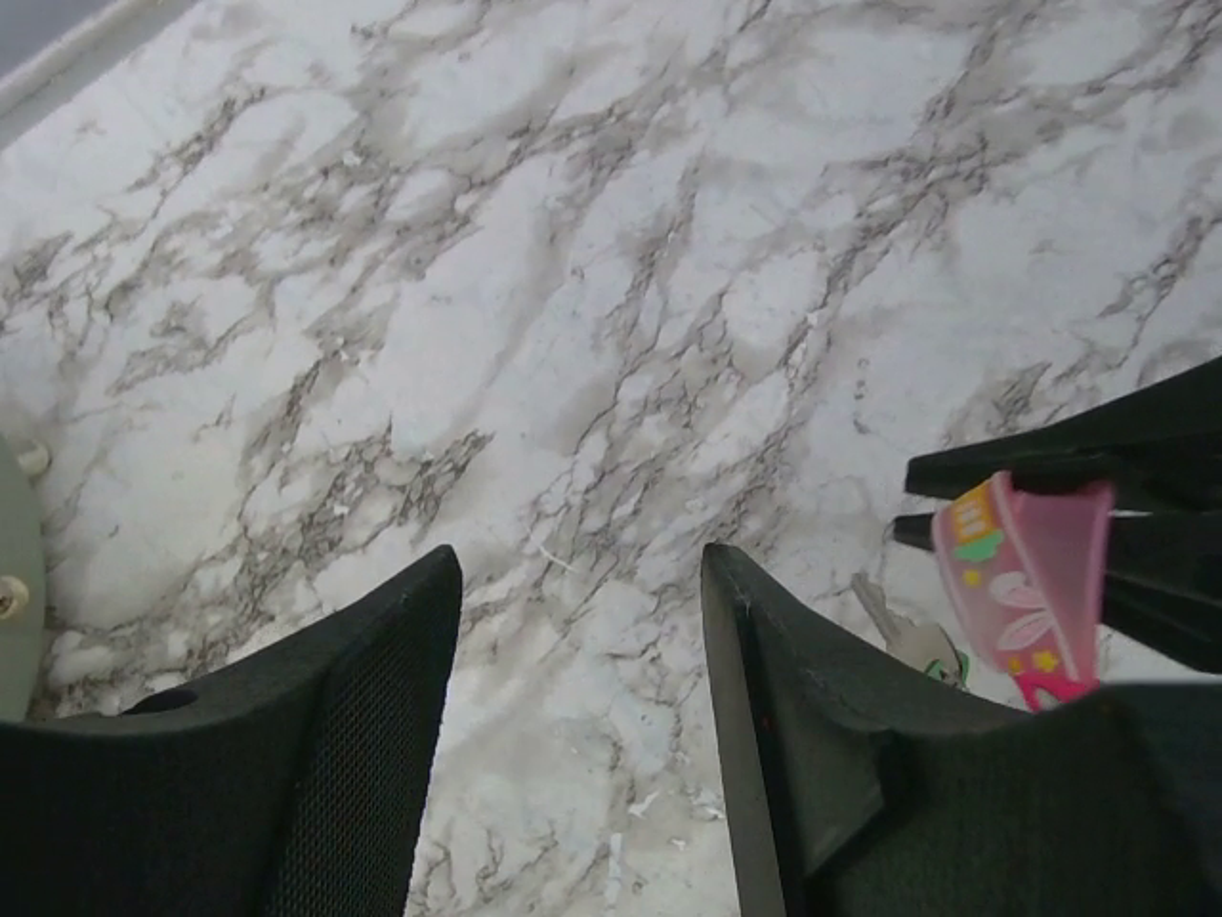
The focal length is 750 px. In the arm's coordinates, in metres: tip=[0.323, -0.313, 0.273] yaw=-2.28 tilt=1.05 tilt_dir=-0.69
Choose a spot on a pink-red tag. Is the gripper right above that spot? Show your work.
Pink-red tag: pixel (1020, 554)
Spot straight below the gripper: (611, 588)
Gap right in the image ~ 0.089 m
Gap up in the image ~ 0.001 m
Image right, in the arm's axes = (cos(yaw), sin(yaw)) = (cos(-2.28), sin(-2.28)) = (-0.651, -0.759)
Image up, in the arm's axes = (-sin(yaw), cos(yaw)) = (0.759, -0.651)
Move = gap right * image right + gap up * image up = 0.089 * (-0.651, -0.759) + 0.001 * (0.759, -0.651) = (-0.057, -0.068) m
New position = tip + move = (0.323, -0.313) + (-0.057, -0.068) = (0.266, -0.381) m
Length of the move = sqrt((-0.057)**2 + (-0.068)**2) = 0.089 m
Lined up (within 0.02 m)? 0.089 >= 0.02, so no
